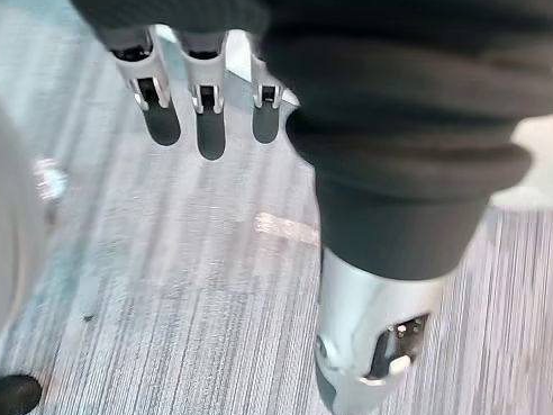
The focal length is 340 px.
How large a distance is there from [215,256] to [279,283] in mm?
151

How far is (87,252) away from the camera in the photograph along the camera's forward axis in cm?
51.3

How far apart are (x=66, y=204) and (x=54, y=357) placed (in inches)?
8.88

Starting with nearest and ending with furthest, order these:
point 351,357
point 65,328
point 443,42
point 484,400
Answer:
point 443,42 → point 351,357 → point 65,328 → point 484,400

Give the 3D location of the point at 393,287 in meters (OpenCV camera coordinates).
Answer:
(0.021, 0.015, 0.063)

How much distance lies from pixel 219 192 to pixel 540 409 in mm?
1418

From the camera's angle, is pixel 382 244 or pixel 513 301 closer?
pixel 382 244

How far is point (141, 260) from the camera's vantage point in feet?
1.814

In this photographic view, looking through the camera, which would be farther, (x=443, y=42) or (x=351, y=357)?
(x=351, y=357)

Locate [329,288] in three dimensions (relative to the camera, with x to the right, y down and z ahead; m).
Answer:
(0.011, 0.017, 0.071)

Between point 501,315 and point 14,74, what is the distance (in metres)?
1.340

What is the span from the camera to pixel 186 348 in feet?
1.934

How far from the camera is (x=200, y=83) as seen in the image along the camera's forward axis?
0.156 meters

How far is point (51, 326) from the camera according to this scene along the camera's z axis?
49.0 cm

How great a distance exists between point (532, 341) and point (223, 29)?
1.526m

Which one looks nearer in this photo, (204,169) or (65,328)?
(65,328)

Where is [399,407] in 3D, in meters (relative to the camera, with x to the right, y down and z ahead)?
(0.302, 0.492, 0.840)

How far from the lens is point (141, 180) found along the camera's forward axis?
0.556 meters

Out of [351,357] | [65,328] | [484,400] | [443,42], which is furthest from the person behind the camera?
[484,400]

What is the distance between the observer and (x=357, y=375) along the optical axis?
0.277 ft

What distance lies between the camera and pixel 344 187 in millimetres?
56

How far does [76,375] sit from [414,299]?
0.599 m

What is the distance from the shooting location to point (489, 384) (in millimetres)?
1041
